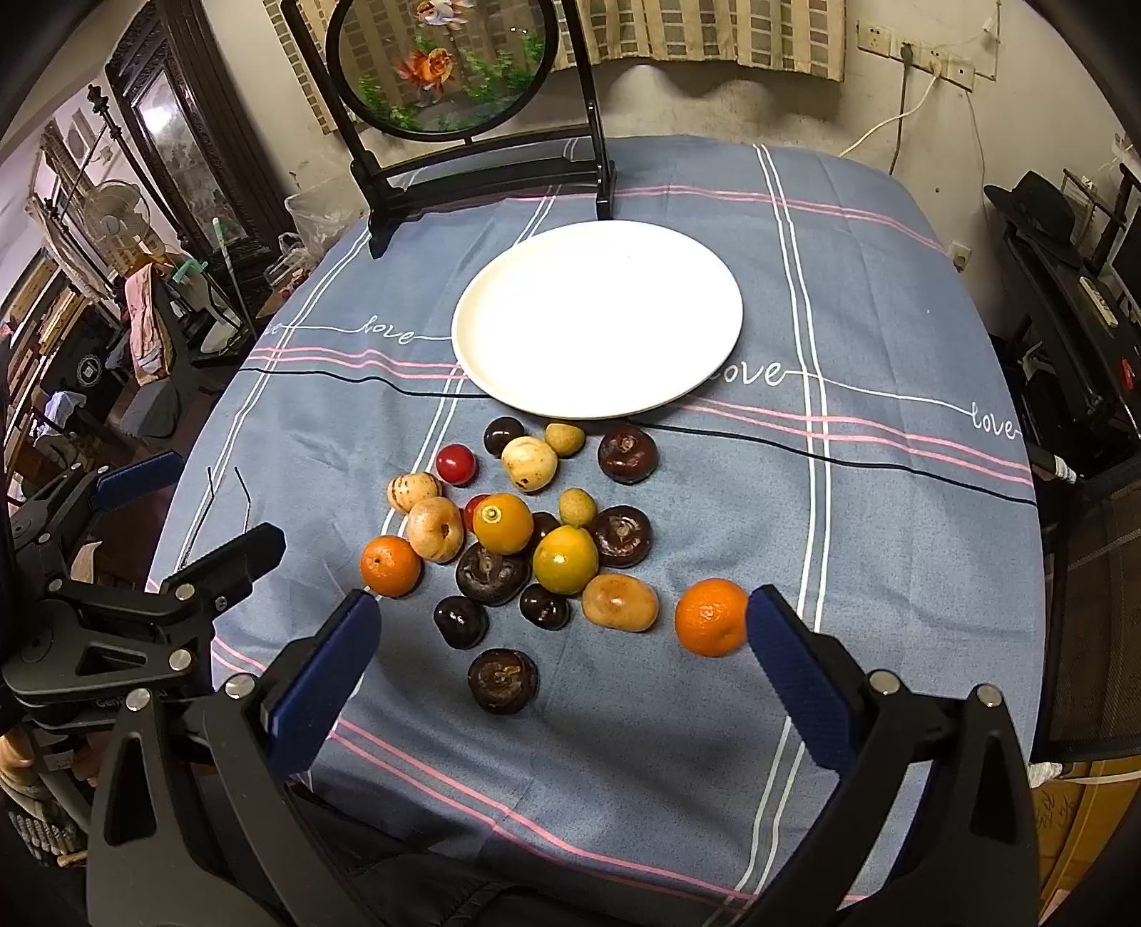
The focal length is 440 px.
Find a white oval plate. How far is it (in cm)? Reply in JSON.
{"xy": [588, 320], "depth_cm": 38.9}
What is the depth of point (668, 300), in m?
0.380
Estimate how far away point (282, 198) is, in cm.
117.4
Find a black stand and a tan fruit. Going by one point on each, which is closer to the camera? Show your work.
Black stand: pixel (390, 204), depth ~ 55.0 cm
Tan fruit: pixel (433, 519), depth ~ 29.0 cm
Depths: 29.0 < 55.0
Closer to the camera: tan fruit
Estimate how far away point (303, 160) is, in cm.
110.0
